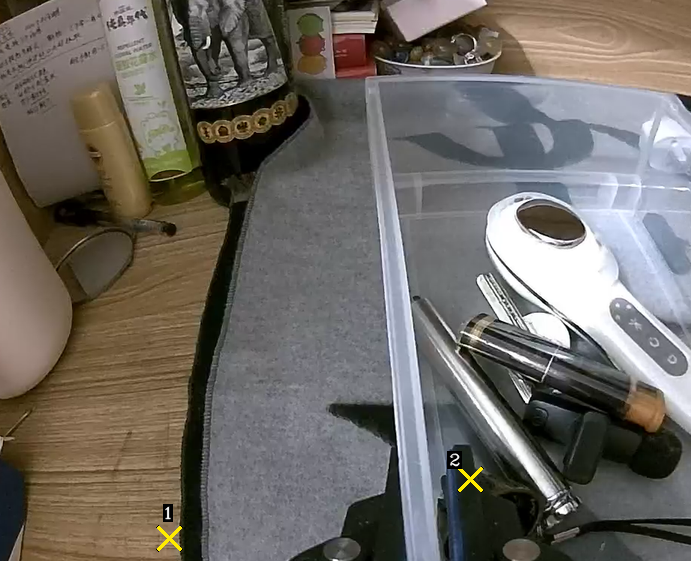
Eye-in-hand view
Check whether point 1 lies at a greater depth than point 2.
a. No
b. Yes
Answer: b. Yes
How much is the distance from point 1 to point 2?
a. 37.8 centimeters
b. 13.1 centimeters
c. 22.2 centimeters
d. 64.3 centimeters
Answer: b. 13.1 centimeters
